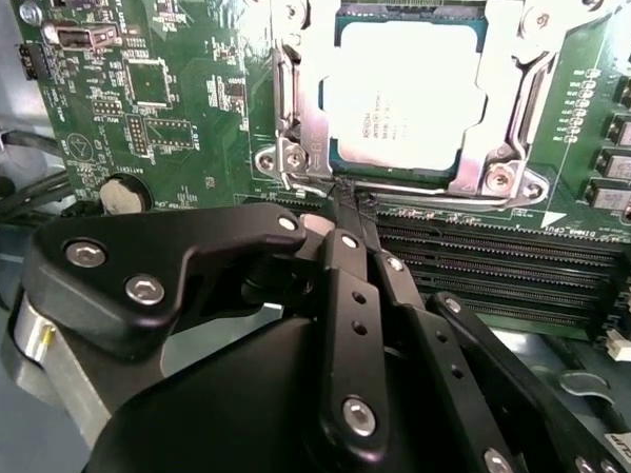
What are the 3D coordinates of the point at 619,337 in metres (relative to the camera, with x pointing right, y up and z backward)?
(0.107, -0.036, -0.145)

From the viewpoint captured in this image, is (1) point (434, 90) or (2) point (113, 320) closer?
(2) point (113, 320)

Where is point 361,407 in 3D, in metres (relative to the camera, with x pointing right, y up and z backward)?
(0.007, -0.026, -0.063)

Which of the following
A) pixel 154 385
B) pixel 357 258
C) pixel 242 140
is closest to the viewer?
pixel 154 385

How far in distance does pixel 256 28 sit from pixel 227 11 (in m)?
0.01

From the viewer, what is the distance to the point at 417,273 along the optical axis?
0.17 meters

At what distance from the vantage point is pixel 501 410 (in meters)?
0.10

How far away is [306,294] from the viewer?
0.367 ft

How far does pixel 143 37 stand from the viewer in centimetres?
14.5

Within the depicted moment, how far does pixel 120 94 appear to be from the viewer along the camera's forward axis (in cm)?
15.9

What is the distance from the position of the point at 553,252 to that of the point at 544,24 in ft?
0.25

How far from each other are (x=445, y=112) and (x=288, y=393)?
97 millimetres

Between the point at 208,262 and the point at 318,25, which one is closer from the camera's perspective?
the point at 208,262

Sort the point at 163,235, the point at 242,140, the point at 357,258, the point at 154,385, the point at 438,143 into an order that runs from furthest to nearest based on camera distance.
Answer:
the point at 242,140 > the point at 438,143 > the point at 357,258 > the point at 163,235 > the point at 154,385

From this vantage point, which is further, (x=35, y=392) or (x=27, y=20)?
(x=27, y=20)

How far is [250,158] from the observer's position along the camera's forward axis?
6.29 inches

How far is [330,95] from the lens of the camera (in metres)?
0.13

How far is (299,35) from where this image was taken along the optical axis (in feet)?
0.42

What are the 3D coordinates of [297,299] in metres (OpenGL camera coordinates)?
(-0.005, -0.017, -0.112)

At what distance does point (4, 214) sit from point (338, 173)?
0.18 meters

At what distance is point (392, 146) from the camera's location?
13.6cm

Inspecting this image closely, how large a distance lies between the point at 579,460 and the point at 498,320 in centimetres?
9.7

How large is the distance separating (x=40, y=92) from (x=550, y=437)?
20.4 centimetres
